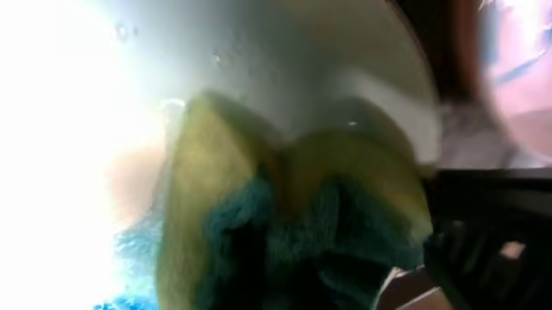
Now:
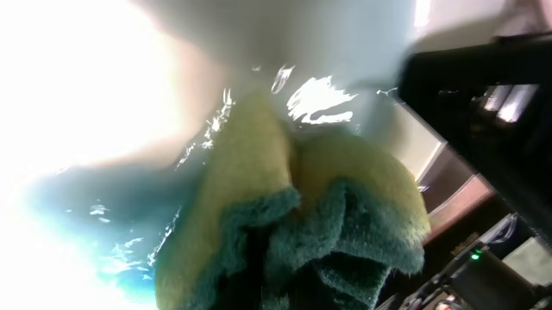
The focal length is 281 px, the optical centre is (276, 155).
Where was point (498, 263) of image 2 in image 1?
out of view
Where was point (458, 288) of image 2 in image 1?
out of view
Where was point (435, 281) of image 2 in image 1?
out of view
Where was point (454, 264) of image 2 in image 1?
out of view
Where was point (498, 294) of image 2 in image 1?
out of view
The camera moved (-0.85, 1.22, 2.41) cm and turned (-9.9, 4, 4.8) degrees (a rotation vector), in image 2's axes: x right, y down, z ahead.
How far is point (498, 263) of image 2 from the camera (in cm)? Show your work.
In image 1: out of view, so can't triangulate
Depth by eye ≈ 29.6 cm
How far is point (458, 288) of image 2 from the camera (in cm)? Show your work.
In image 1: out of view, so can't triangulate
Depth by eye ≈ 30.4 cm
